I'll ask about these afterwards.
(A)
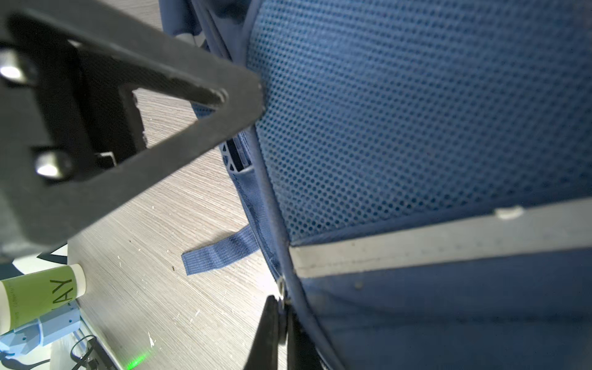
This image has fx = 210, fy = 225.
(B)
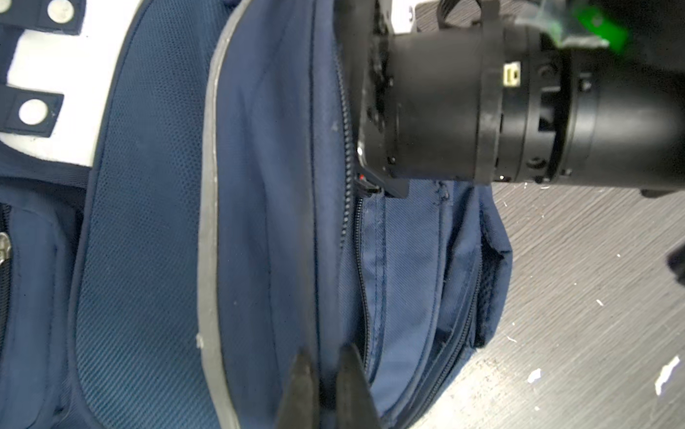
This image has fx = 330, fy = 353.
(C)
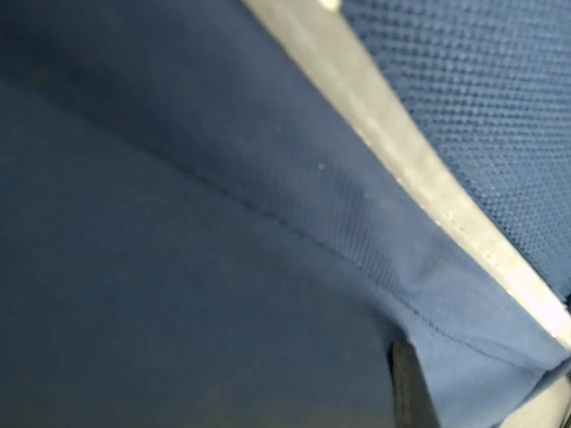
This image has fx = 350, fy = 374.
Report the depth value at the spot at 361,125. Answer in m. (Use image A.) 0.061 metres
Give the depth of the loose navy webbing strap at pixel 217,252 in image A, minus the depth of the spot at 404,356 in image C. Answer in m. 0.147 metres
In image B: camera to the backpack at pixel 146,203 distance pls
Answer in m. 0.140 metres
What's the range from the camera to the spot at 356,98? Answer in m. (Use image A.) 0.061 metres
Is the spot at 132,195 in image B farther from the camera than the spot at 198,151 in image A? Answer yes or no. Yes
